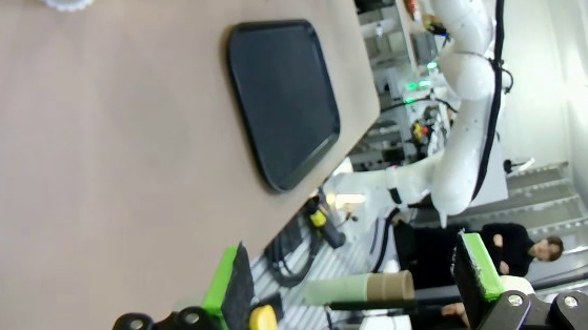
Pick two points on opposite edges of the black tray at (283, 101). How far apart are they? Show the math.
True size: about 26.5 cm
Edges: (264, 22), (306, 175)
Apparent size = sqrt((306 - 264)^2 + (175 - 22)^2) = 159 px
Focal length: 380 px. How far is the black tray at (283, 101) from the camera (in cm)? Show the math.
Distance = focal length * true size / apparent size = 380 * 26.5 / 159 = 63.3 cm
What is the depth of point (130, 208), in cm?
32.5
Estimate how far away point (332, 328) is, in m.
0.82
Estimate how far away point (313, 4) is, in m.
0.85
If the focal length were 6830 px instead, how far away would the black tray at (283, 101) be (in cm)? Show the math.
Distance = focal length * true size / apparent size = 6830 * 26.5 / 159 = 1138.3 cm
